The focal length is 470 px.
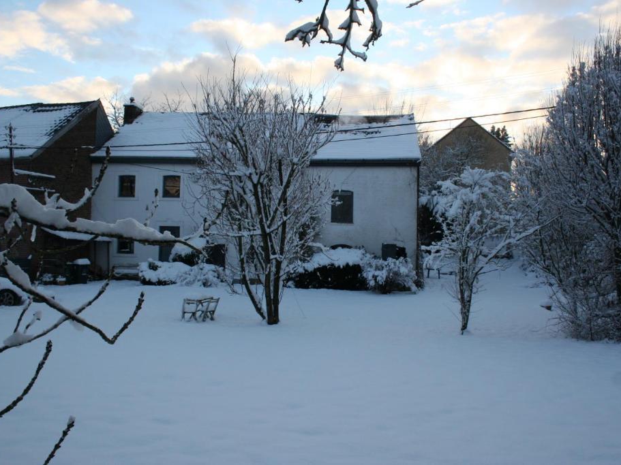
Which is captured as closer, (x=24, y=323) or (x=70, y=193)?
(x=24, y=323)

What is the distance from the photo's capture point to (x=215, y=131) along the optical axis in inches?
437

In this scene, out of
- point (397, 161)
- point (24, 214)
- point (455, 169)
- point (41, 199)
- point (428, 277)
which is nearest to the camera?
point (24, 214)

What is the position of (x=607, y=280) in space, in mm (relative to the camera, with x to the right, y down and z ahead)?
(6629, 1080, 10321)

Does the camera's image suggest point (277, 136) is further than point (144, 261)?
No

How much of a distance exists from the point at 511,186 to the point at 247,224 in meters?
12.6

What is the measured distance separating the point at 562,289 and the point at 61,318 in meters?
11.0

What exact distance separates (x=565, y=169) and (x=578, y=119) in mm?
1146

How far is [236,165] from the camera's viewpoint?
1041 centimetres

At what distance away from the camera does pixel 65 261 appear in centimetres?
2056

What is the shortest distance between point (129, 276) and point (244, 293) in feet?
28.4

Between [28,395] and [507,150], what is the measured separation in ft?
125

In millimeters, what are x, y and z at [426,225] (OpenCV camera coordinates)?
(7167, -421, 28861)

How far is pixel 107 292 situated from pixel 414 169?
13.8 m

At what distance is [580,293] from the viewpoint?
10.3m

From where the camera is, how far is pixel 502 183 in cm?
2205

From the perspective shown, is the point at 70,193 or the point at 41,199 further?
the point at 70,193

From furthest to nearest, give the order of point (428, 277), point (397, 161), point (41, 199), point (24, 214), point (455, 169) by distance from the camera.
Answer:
point (455, 169)
point (428, 277)
point (397, 161)
point (41, 199)
point (24, 214)

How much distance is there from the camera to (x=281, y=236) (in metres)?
11.5

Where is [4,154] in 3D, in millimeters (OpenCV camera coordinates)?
(-12170, -3118, 18953)

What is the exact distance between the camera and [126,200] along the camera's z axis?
22.8m

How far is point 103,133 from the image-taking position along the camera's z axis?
947 inches

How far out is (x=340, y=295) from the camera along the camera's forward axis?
58.5ft
